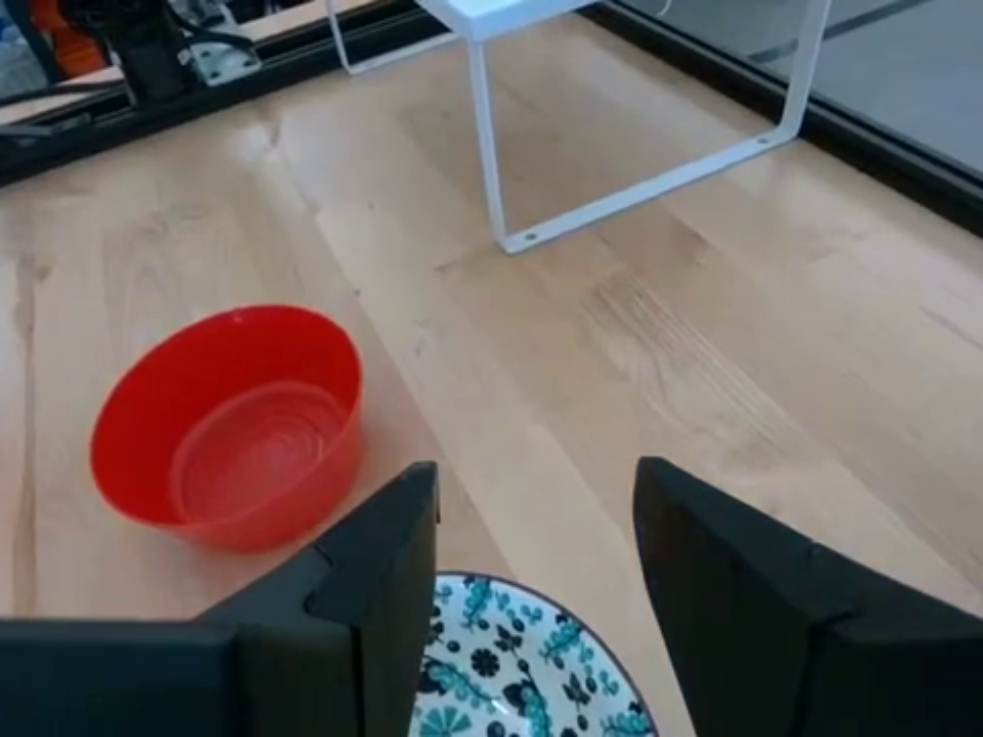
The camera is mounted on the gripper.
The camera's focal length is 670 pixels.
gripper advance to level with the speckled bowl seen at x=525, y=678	6.3 centimeters
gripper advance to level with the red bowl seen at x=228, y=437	19.6 centimeters
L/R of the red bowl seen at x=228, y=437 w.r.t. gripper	left
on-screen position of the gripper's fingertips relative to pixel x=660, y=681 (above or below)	above
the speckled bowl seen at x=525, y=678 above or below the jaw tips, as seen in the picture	below
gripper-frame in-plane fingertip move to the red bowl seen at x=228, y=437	left 12.7 centimeters, then down 8.7 centimeters
